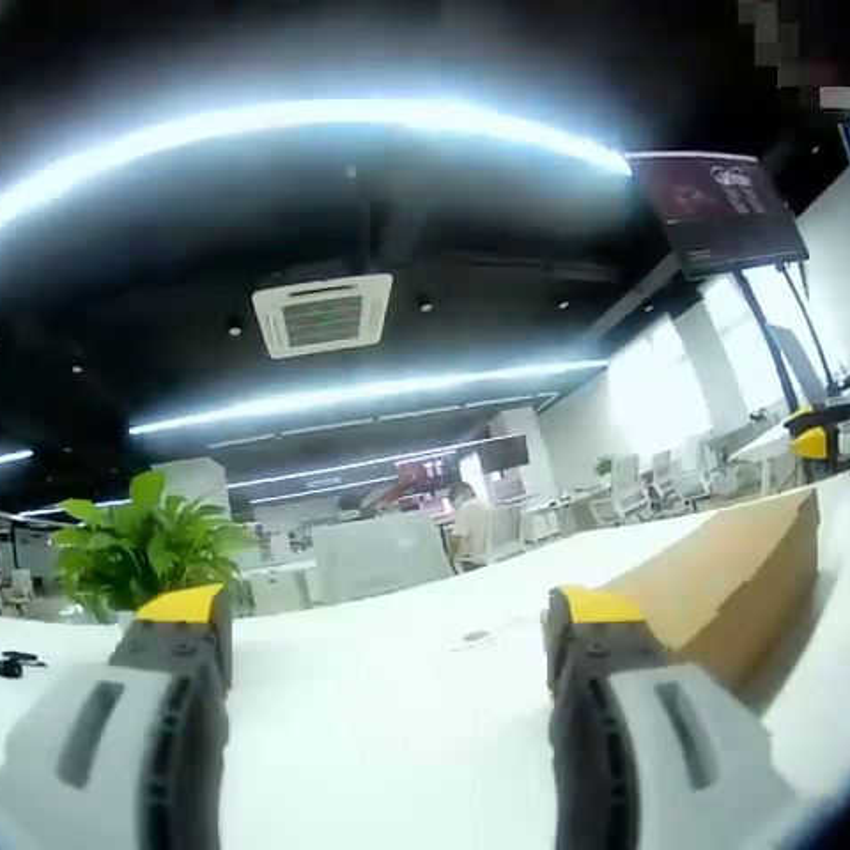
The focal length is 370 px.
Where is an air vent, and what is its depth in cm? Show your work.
Position in the image: (333, 314)
Edges: (260, 325), (386, 306)
Size in the image = sqrt((386 - 260)^2 + (325 - 306)^2) = 127 px
Physical size ≈ 93.1 cm
Distance from the camera = focal length * physical size / size in the image = 370 * 93.1 / 127 = 271.2 cm
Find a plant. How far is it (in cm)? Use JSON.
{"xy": [156, 544], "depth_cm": 41.1}
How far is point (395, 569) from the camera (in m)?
1.201
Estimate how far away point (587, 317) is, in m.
3.789
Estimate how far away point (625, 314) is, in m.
3.857
